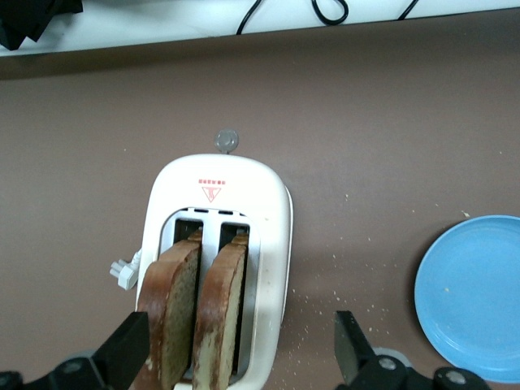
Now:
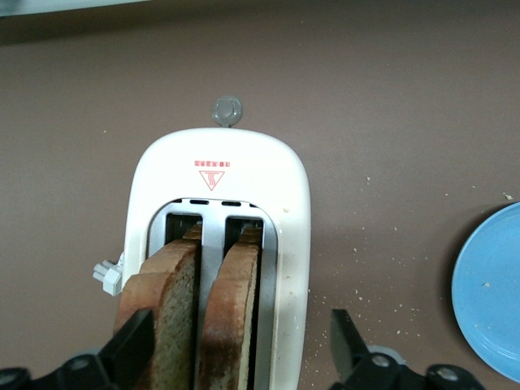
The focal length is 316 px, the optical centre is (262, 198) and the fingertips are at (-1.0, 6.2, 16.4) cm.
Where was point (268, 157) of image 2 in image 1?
[255, 177]
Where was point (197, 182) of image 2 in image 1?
[199, 195]
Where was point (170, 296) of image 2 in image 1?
[179, 279]
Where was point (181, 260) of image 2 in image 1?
[189, 254]
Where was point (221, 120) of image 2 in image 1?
[221, 147]
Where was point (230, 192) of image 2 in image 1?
[225, 203]
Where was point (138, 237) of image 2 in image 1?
[153, 237]
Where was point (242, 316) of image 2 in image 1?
[227, 292]
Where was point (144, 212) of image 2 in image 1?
[158, 217]
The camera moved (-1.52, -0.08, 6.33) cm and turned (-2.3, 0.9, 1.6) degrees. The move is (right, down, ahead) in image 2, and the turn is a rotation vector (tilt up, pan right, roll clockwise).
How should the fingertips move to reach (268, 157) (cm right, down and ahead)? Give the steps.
Match in image 1: (255, 177)
Lens distortion: small
With the camera's turn undone = (255, 177) rotated by (2.3, -0.9, -1.6) degrees = (249, 164)
Shift in x = 249 - 268 = -19 px
Pixels from centre = 249 - 262 = -13 px
Depth = (focal length * move right - pixels from centre * move ahead) / shift = (316 * (-1.52) - (-13) * 6.33) / (-19) = (-480.32 - (-82.29)) / (-19) = -398.03 / (-19) = 20.9 cm
Right of the camera = (x - centre x) * depth / focal length = (268 - 262) * 20.9 / 316 = 0.4 cm
Down from the camera = (y - centre y) * depth / focal length = (157 - 198) * 20.9 / 316 = -2.7 cm
From the fingertips = (right, down, depth) - fingertips = (0.4, -2.7, 20.9) - (-1.0, 6.2, 16.4) = (1.4, -8.9, 4.5) cm
Between the fingers? no
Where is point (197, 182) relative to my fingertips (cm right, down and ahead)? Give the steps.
Match in image 1: (199, 195)
Lens distortion: small
With the camera's turn undone = (199, 195) rotated by (2.3, -0.9, -1.6) degrees = (194, 184)
Shift in x = 194 - 197 = -3 px, too small to triangulate
Depth by eye: about 20.9 cm
Right of the camera = (x - centre x) * depth / focal length = (197 - 262) * 20.9 / 316 = -4.3 cm
Down from the camera = (y - centre y) * depth / focal length = (182 - 198) * 20.9 / 316 = -1.1 cm
From the fingertips = (right, down, depth) - fingertips = (-4.3, -1.1, 20.9) - (-1.0, 6.2, 16.4) = (-3.3, -7.3, 4.5) cm
Between the fingers? no
